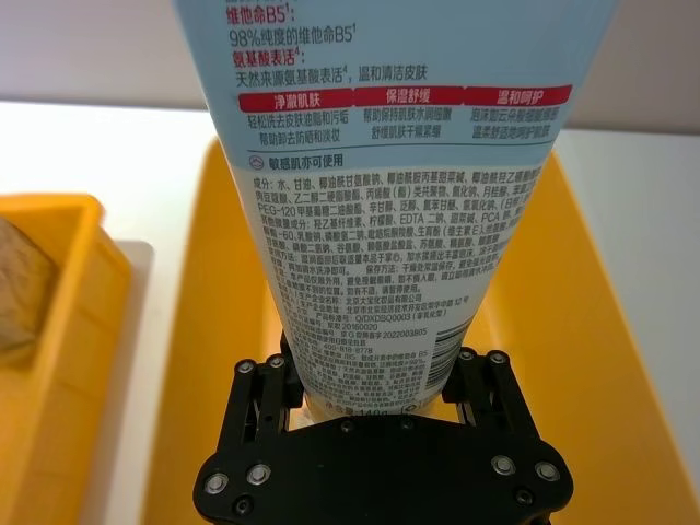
**Question:** depth of the tube @ <398, 196>
Answer in centimeters. Return JSON.
**Answer:** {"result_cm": 8.0}

**Question:** depth from camera for the surface at <392, 416>
Answer in centimeters. Return JSON.
**Answer:** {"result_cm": 12.3}

**Question:** At what distance from the camera does the surface at <646, 444> appear, in centimeters? Return JSON.
**Answer:** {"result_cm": 19.3}

**Question:** The surface at <578, 381> to the tube @ <398, 196>, how far, in centimeters? Return JSON.
**Answer:** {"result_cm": 20.9}

**Question:** Where along the depth axis is the surface at <539, 335>, counting from the camera, in centimeters? Return JSON.
**Answer:** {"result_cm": 27.0}

**Question:** In this picture, how far from the camera is the surface at <651, 229>, in centimeters? Return JSON.
**Answer:** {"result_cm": 37.0}

**Question:** What's the depth of the surface at <587, 393> in this frame, in centimeters? Return JSON.
**Answer:** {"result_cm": 22.8}

